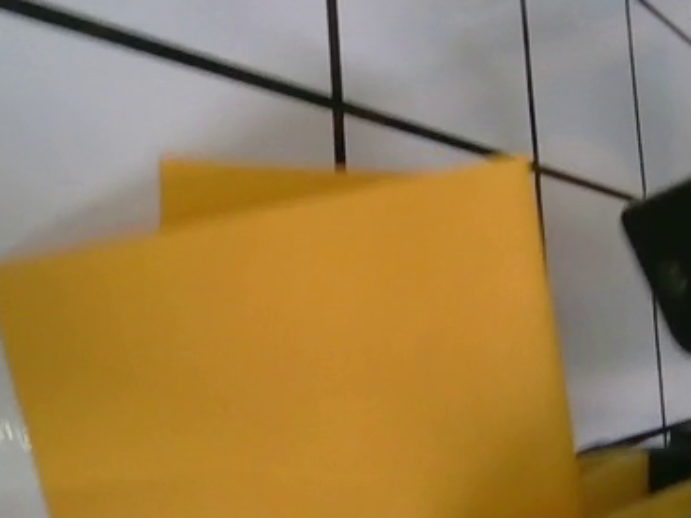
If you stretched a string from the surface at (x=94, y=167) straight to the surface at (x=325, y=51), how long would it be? 7.3 cm
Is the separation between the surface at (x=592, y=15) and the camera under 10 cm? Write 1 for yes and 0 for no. 0
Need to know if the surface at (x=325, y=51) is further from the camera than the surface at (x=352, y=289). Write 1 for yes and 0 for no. 1
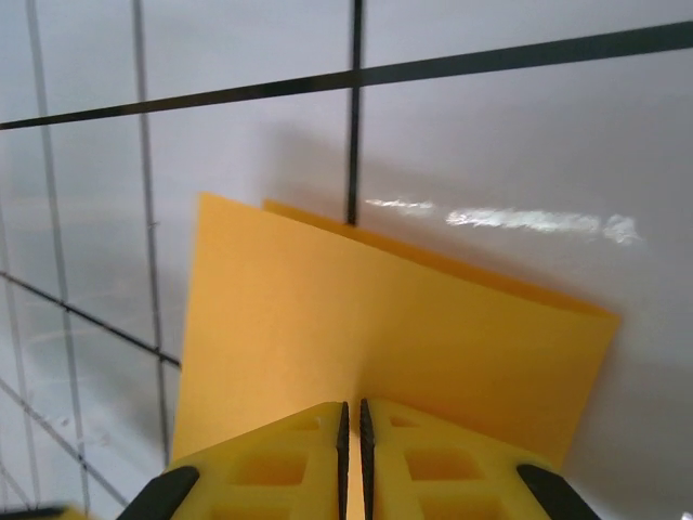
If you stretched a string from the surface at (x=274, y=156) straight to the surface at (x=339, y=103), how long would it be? 2.7 cm
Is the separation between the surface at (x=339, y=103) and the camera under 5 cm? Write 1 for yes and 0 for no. 0
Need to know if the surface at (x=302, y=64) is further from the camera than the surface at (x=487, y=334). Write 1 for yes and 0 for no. 1
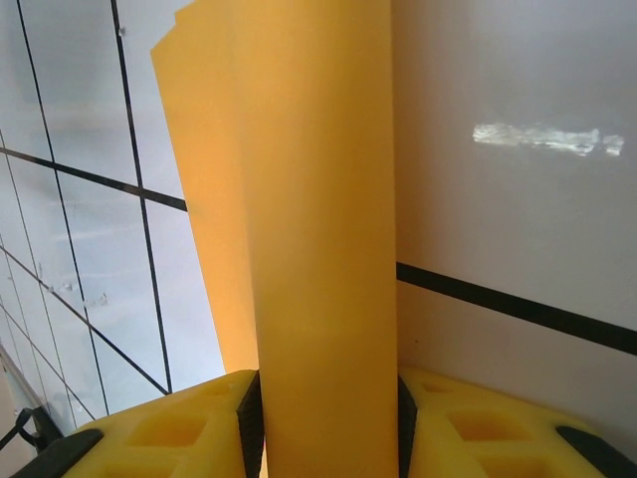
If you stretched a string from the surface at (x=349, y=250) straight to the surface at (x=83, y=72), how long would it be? 15.6 cm
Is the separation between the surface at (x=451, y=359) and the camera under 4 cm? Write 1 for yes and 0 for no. 0
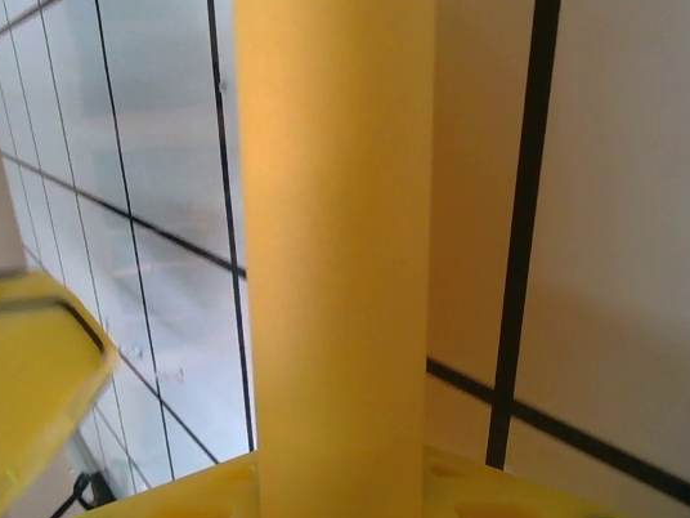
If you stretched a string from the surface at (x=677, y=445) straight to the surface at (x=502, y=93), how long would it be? 5.7 cm
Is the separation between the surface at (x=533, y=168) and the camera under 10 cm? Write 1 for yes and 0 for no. 1
